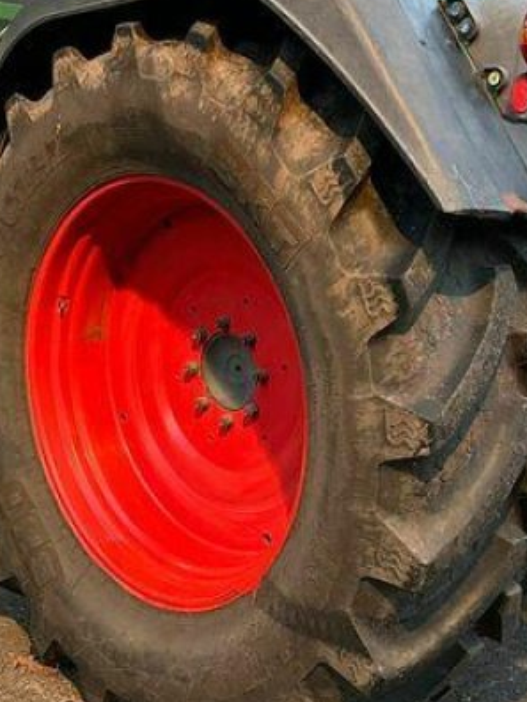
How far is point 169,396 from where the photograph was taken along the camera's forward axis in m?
2.71

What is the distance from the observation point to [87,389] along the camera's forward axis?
2660 millimetres

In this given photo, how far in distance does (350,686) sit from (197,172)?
98cm

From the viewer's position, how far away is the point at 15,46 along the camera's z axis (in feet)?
7.91

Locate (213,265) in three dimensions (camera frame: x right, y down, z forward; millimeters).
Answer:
(-122, -211, 2569)

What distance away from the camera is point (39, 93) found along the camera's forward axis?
2.57 meters

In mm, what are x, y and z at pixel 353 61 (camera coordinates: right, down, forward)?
(154, -492, 1768)

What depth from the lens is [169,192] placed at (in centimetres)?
234

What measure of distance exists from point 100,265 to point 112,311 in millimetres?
144

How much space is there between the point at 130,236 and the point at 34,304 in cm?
29

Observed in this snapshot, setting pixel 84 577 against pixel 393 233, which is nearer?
pixel 393 233

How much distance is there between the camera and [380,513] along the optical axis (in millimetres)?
1803

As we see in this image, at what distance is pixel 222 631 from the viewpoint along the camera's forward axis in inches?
82.4

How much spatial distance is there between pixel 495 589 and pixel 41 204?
1.26 m

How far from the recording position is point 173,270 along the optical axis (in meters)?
2.63

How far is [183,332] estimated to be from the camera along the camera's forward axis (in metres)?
2.67

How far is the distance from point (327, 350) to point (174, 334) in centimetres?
90

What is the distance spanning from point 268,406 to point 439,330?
757 millimetres

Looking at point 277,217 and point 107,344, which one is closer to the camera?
point 277,217

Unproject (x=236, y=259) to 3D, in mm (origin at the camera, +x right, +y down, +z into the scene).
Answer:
(-64, -218, 2502)

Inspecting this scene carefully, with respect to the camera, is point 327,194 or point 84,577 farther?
point 84,577
